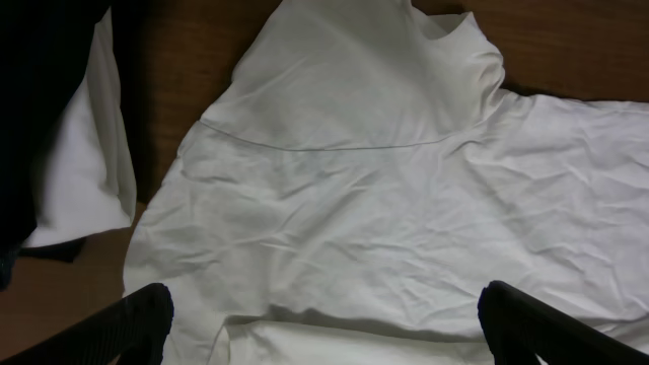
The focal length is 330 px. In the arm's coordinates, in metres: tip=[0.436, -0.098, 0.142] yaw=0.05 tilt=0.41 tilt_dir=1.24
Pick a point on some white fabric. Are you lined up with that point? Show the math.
White fabric: at (379, 186)
Where the gripper would land: (293, 213)
Error right in the image ≈ 0.065 m
Error up in the image ≈ 0.020 m
Image right, in the arm's axes = (cos(yaw), sin(yaw)) = (cos(0.05), sin(0.05)) = (0.999, 0.050)
Image up, in the arm's axes = (-sin(yaw), cos(yaw)) = (-0.050, 0.999)
Move = error right × image right + error up × image up = 0.065 × (0.999, 0.050) + 0.020 × (-0.050, 0.999) = (0.064, 0.023) m
Target = tip + move = (0.436, -0.098) + (0.064, 0.023) = (0.500, -0.075) m
Length of the move = √(0.064² + 0.023²) = 0.068 m
Lined up (within 0.02 m)? 0.068 ≥ 0.02, so no
